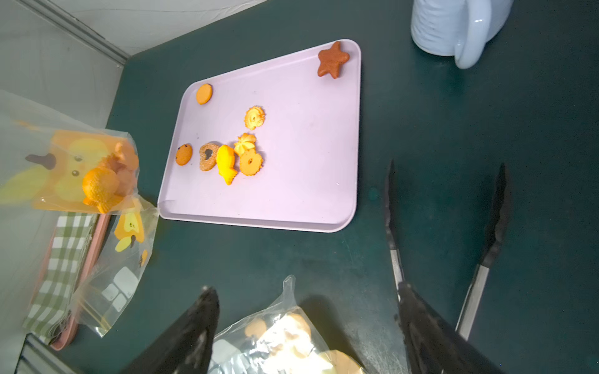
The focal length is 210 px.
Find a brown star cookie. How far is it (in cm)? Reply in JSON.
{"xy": [332, 60], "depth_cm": 31.9}
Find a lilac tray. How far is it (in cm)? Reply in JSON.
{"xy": [307, 146], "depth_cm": 31.5}
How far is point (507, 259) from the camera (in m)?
0.196
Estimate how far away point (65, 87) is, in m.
0.566
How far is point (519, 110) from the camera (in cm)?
22.1
